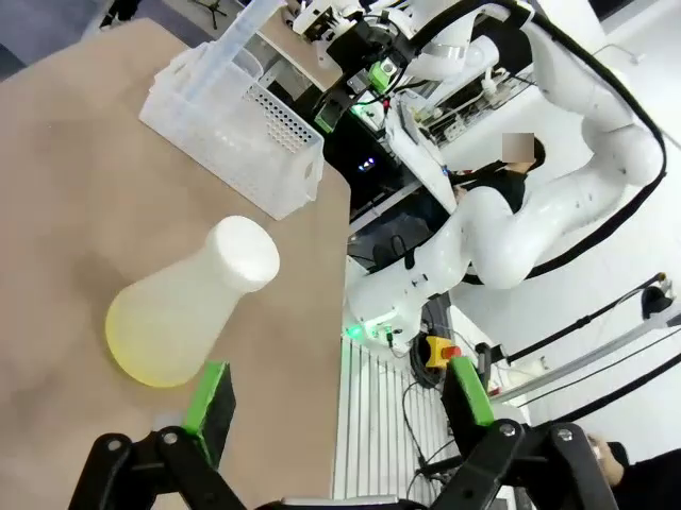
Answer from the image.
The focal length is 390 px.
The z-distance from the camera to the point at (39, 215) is 292 mm.
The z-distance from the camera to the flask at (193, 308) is 261 mm.
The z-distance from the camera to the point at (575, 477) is 71 mm.
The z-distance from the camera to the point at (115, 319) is 293 mm.
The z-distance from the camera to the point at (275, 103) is 643 mm.
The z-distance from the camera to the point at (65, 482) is 202 mm.
